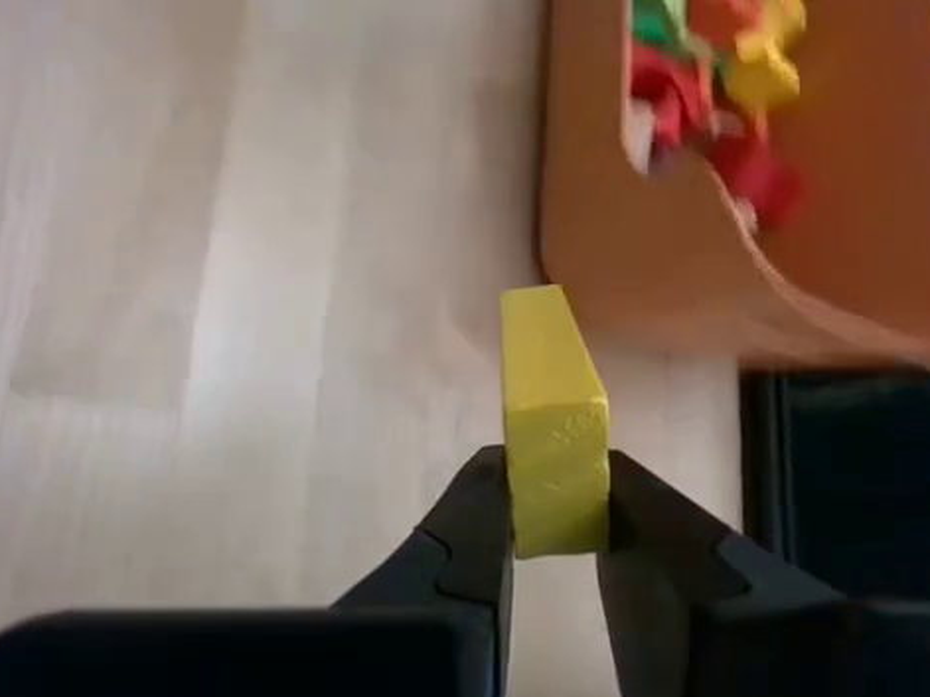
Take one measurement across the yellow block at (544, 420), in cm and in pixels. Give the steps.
Real size ≈ 1.4 cm
Edges: (505, 423), (609, 417)
Size in the image = sqrt((609 - 505)^2 + (423 - 417)^2) = 104 px
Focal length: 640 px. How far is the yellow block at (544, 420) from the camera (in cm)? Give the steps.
Depth = focal length * real size / size in the image = 640 * 1.4 / 104 = 8.6 cm
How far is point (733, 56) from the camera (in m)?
0.363
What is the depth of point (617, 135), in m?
0.251
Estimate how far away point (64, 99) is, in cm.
21.0
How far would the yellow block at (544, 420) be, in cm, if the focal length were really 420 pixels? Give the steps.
Depth = focal length * real size / size in the image = 420 * 1.4 / 104 = 5.7 cm
